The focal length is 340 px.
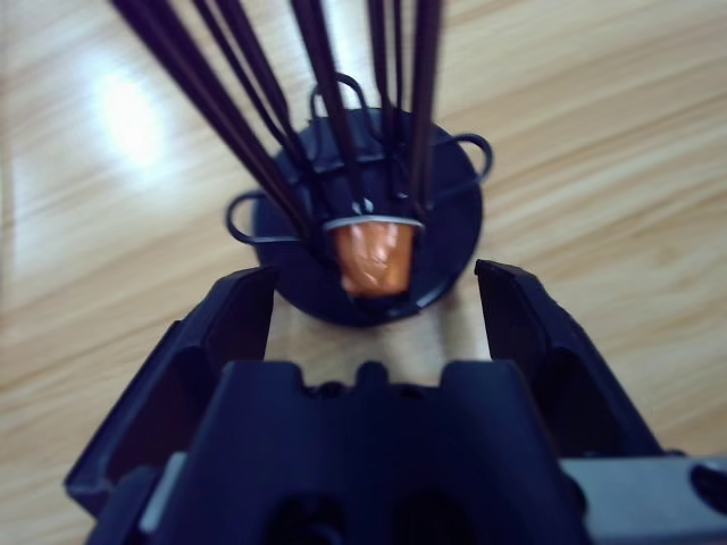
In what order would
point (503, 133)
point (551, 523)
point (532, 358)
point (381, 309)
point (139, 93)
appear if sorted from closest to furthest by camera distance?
point (551, 523), point (532, 358), point (381, 309), point (503, 133), point (139, 93)

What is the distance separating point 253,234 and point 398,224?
8.5cm

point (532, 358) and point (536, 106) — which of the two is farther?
point (536, 106)

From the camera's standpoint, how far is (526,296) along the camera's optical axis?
95 millimetres

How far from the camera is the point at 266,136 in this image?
7.24 inches

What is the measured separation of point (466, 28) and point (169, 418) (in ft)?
0.747

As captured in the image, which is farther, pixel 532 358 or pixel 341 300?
pixel 341 300

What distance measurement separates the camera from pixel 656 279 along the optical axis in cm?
14.9

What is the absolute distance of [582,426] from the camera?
74mm

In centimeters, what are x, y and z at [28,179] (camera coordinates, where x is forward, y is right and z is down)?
(19.3, -20.4, -6.4)

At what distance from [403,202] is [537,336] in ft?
0.299

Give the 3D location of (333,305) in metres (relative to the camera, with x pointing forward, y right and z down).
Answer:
(0.153, -0.018, 0.008)

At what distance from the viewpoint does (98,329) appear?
0.554 feet

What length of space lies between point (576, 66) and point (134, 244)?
0.823 ft

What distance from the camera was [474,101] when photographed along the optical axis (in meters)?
0.176

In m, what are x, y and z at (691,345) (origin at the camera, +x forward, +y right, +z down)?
(0.142, 0.137, 0.025)

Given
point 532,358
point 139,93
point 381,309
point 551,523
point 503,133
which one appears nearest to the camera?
point 551,523

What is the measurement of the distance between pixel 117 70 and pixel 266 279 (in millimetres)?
195

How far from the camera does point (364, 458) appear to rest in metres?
0.048

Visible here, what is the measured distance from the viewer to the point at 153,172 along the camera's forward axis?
0.608 feet

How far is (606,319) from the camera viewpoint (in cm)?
14.8

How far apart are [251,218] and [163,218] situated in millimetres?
51

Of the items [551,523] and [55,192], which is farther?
[55,192]
